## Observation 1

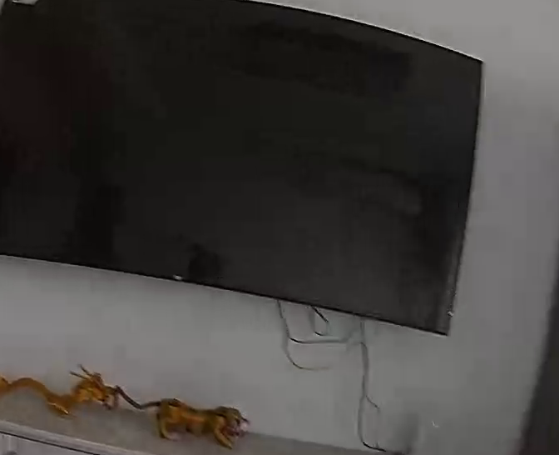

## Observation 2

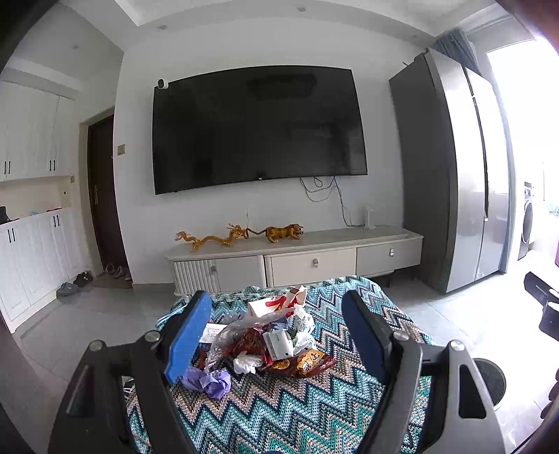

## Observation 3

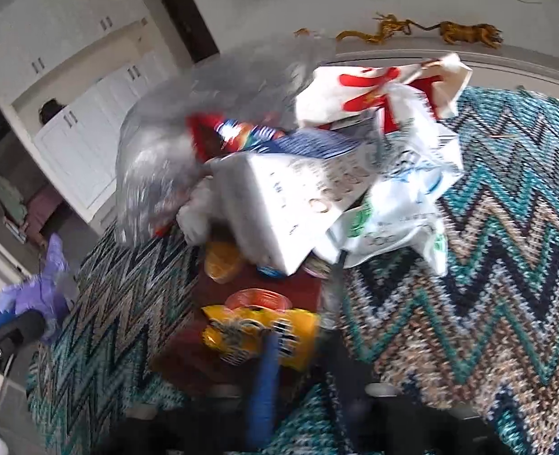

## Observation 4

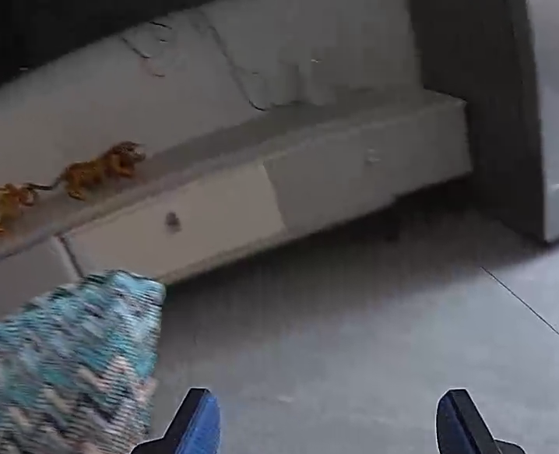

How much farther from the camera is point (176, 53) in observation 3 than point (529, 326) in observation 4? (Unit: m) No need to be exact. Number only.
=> 1.3
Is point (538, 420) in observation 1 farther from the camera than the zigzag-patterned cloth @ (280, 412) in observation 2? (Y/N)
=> Y
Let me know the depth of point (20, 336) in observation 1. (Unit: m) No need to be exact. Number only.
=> 1.4
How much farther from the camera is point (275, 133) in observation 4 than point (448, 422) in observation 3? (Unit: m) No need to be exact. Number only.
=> 1.3
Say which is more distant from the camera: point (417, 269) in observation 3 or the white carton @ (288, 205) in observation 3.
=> point (417, 269) in observation 3
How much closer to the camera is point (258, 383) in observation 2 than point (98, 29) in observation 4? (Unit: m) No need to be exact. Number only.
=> 1.0
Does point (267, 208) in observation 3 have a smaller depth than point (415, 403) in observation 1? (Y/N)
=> Y
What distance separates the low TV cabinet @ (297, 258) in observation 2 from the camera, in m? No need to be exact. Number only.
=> 1.3
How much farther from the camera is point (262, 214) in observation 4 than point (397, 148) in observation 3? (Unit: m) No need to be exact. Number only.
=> 1.2
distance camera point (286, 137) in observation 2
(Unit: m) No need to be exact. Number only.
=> 1.4
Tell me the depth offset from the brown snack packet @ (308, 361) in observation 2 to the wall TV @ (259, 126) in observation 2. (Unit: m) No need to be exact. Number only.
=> 1.0
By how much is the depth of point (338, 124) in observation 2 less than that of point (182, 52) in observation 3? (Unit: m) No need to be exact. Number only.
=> 0.9
